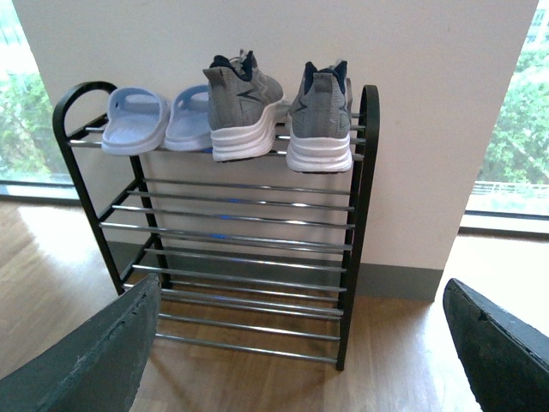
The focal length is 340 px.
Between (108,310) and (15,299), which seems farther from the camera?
(15,299)

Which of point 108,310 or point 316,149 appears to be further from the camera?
point 316,149

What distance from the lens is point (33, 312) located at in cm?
87.9

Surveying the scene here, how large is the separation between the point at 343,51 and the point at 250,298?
2.156 ft

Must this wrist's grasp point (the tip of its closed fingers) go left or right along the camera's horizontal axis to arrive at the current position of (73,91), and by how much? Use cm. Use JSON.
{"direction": "left", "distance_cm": 33.4}

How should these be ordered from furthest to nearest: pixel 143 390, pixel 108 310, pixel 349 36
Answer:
pixel 143 390 → pixel 349 36 → pixel 108 310

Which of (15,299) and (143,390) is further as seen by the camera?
(15,299)

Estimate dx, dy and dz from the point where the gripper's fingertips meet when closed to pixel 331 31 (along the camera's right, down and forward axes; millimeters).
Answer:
(83, -309, 443)

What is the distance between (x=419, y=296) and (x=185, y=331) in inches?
24.29

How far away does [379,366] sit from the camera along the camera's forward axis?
773 millimetres

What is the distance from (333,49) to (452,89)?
8.47 inches

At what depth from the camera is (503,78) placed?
0.559 m

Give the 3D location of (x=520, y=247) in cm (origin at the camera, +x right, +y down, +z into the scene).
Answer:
(79.9, 12.2, 110.1)

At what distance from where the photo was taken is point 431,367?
771 mm

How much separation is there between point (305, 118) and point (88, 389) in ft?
1.428

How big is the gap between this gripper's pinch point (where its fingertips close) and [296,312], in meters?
0.815

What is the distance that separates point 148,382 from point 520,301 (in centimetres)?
97.4

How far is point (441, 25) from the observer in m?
0.525

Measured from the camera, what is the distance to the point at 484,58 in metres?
0.546

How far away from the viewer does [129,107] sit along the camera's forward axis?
0.567 m

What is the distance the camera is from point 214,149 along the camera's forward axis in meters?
0.520

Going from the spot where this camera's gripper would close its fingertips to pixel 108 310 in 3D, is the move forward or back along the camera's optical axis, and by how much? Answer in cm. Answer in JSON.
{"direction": "back", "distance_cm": 2.2}

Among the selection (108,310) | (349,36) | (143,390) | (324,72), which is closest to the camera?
(108,310)

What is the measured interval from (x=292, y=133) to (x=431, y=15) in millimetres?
290

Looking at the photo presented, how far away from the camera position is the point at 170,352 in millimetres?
804

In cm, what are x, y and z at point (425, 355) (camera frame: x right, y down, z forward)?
(35.4, 34.2, 79.5)

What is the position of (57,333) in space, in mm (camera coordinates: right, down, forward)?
(-533, 303, 831)
